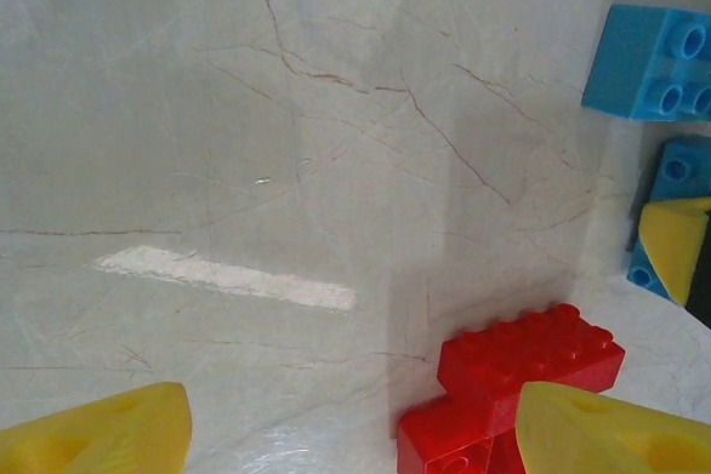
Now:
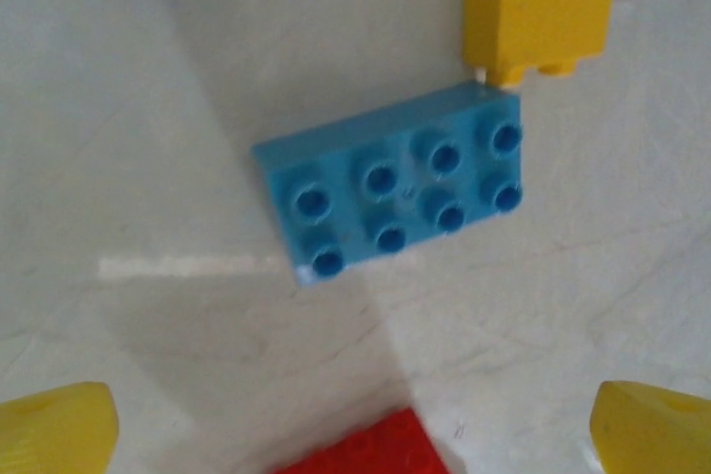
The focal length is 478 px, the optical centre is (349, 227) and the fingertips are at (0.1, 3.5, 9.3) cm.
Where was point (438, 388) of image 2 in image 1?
[585, 296]
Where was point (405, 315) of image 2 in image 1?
[606, 209]
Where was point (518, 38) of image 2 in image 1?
out of view
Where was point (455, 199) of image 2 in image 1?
out of view
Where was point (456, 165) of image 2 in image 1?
out of view
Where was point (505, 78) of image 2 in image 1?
out of view
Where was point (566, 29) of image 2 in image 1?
out of view
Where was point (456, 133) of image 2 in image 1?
out of view
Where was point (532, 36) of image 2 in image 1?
out of view
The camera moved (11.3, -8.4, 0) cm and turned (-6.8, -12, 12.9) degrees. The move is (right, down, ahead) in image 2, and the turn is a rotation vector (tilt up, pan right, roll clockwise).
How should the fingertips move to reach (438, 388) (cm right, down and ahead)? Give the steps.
Same point in image 1: (585, 296)
Lens distortion: small
With the camera's turn undone = (585, 296) rotated by (6.8, 12, -12.9) degrees = (729, 171)
Shift in x = 729 - 438 = 291 px
Pixels from centre = 729 - 349 = 380 px
Depth = (focal length * move right - pixels from centre * move ahead) / shift = (478 * 11.3 - 380 * 0) / 291 = (5401.4 - 0) / 291 = 5401.4 / 291 = 18.6 cm
Right of the camera = (x - centre x) * depth / focal length = (438 - 349) * 18.6 / 478 = 3.5 cm
Down from the camera = (y - centre y) * depth / focal length = (388 - 227) * 18.6 / 478 = 6.3 cm
Offset = (right, down, depth) - fingertips = (3.5, 6.3, 18.6) - (0.1, 3.5, 9.3) = (3.4, 2.8, 9.3) cm
Between the fingers? no
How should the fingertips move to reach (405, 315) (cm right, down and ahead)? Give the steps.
Same point in image 1: (606, 209)
Lens distortion: small
With the camera's turn undone = (606, 209) rotated by (6.8, 12, -12.9) degrees = (740, 65)
Shift in x = 740 - 405 = 335 px
Pixels from centre = 740 - 349 = 391 px
Depth = (focal length * move right - pixels from centre * move ahead) / shift = (478 * 11.3 - 391 * 0) / 335 = (5401.4 - 0) / 335 = 5401.4 / 335 = 16.1 cm
Right of the camera = (x - centre x) * depth / focal length = (405 - 349) * 16.1 / 478 = 1.9 cm
Down from the camera = (y - centre y) * depth / focal length = (315 - 227) * 16.1 / 478 = 3.0 cm
Offset = (right, down, depth) - fingertips = (1.9, 3.0, 16.1) - (0.1, 3.5, 9.3) = (1.8, -0.5, 6.8) cm
Between the fingers? no
